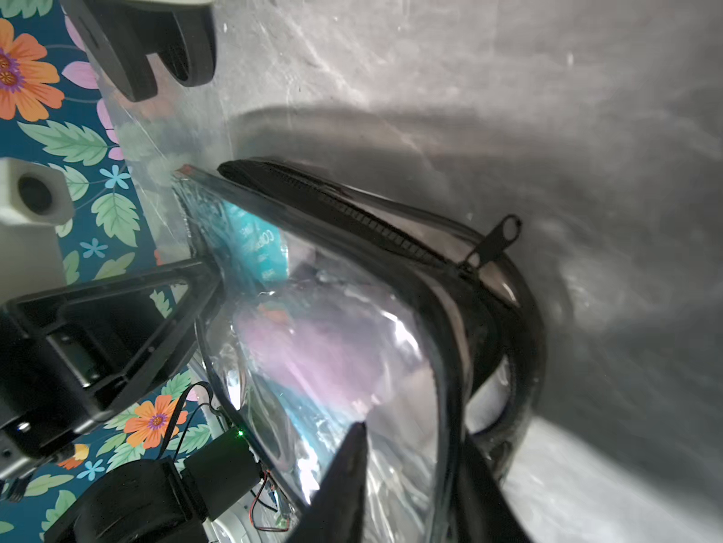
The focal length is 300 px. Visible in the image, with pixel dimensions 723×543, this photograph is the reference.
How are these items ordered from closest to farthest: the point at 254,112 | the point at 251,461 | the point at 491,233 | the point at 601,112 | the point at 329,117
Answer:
1. the point at 601,112
2. the point at 491,233
3. the point at 329,117
4. the point at 254,112
5. the point at 251,461

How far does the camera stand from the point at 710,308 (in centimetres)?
5.3

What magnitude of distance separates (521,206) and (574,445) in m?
0.070

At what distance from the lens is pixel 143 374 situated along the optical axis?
17.4cm

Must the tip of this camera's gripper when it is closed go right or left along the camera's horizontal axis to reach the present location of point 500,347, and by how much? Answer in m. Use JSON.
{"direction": "right", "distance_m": 0.030}

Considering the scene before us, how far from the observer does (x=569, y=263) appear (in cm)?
7.1

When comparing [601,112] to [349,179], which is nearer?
[601,112]

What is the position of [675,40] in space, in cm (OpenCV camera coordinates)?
(5.6, -3.9, 4.6)

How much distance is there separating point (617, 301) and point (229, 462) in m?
0.366

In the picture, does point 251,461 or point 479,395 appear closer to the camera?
point 479,395

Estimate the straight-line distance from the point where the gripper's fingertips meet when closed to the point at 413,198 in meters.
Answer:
0.072

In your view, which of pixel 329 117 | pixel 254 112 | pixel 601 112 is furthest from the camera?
pixel 254 112

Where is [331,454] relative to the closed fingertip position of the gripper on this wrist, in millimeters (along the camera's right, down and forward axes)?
(-27, 44, 75)

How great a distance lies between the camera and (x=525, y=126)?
0.227ft

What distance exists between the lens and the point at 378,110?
0.333ft

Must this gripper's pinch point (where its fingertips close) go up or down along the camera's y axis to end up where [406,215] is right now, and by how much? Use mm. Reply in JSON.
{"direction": "up", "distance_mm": 66}

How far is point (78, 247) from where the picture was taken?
1.656ft

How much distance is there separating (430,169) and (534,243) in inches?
1.49

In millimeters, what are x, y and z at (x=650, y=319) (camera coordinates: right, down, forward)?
(66, 11, 61)

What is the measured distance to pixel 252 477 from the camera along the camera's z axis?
331 millimetres

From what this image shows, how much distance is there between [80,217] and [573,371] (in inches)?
24.77

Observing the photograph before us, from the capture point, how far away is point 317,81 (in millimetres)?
120

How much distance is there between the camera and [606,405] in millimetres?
75

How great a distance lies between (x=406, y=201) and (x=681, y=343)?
3.18 inches

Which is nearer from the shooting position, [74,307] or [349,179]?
[349,179]

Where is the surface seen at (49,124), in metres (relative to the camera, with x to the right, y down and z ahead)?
(-0.407, -0.183, 0.462)

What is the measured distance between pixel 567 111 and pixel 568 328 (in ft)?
0.169
